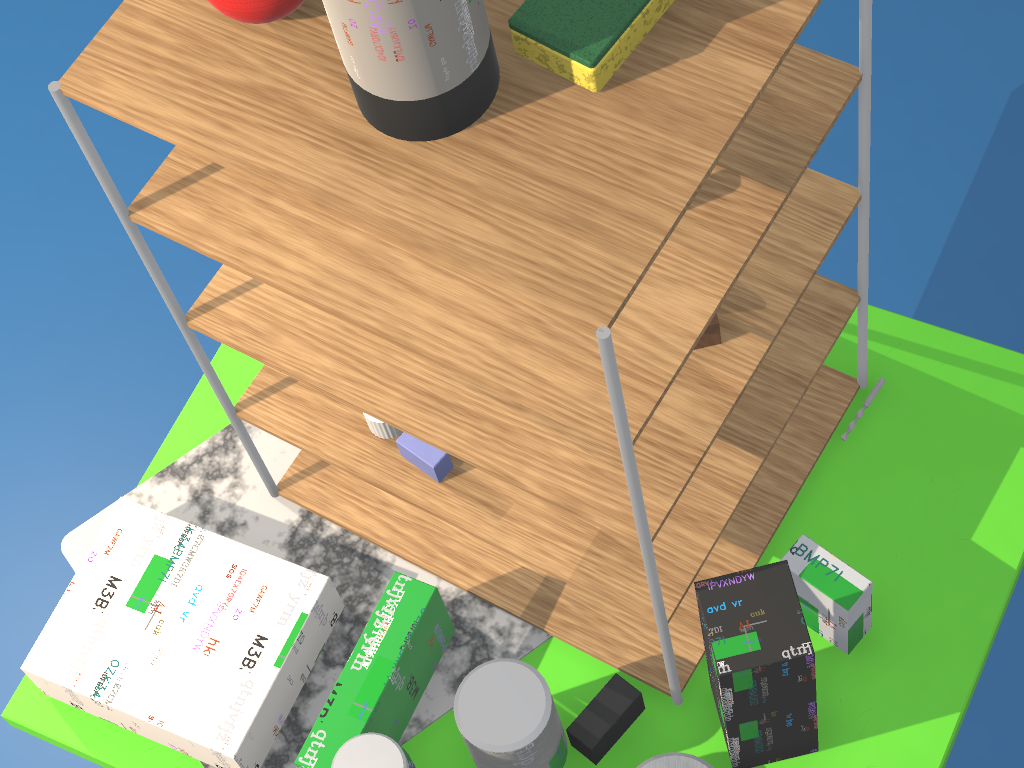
How much greater is the camera distance to the spot at (297,677) than to the spot at (195,94)?
0.41 metres.
Tell me the distance between the camera and the spot at (899,270).
2.74 metres.
How much farther into the scene does the spot at (175,331) lie than the can at pixel (509,717)?
1.30 metres.
